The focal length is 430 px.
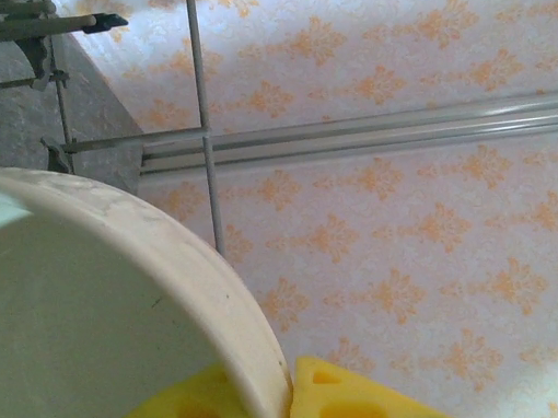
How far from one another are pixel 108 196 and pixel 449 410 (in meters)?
0.423

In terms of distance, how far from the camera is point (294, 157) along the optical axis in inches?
21.13

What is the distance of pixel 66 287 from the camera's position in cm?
11.0

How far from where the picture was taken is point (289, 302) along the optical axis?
47.0cm

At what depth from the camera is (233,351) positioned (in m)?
0.063

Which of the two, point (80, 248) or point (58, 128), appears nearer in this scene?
point (80, 248)

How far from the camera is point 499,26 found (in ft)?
1.343

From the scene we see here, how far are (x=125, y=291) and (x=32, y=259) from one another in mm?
25

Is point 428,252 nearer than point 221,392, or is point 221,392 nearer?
point 221,392

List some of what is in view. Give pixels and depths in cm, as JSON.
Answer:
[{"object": "cream bowl", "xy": [71, 340], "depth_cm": 11.5}]

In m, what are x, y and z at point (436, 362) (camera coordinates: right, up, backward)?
(0.156, -0.153, -0.418)

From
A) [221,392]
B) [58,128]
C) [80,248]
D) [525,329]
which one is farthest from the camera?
[525,329]

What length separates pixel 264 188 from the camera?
0.536m

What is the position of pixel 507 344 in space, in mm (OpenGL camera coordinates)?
(225, -134, -415)

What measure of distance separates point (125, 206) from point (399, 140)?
48.2 cm

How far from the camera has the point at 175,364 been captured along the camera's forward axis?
0.354 ft

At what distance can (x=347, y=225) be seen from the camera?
19.54 inches

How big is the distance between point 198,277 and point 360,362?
40.1 cm
